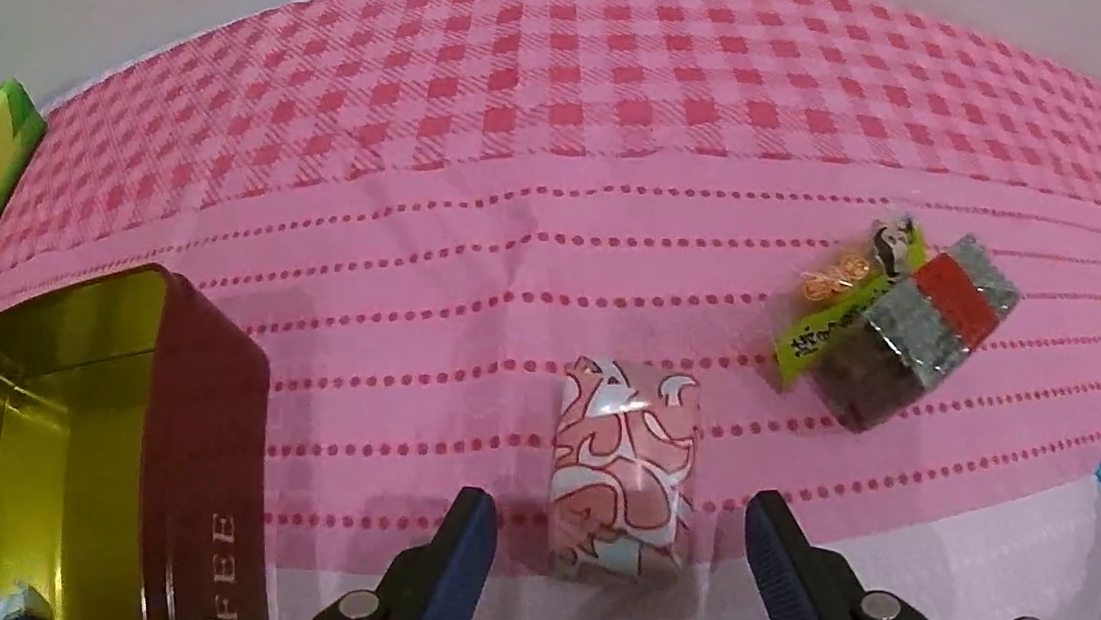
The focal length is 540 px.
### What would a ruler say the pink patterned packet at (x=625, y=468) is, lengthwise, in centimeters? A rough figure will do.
approximately 5 cm

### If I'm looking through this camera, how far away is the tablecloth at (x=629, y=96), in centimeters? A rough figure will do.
approximately 20 cm

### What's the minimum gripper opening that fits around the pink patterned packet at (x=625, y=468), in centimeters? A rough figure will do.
approximately 3 cm

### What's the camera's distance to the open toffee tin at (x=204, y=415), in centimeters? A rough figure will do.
approximately 11 cm

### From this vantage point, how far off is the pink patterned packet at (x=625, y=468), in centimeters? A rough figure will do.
approximately 11 cm

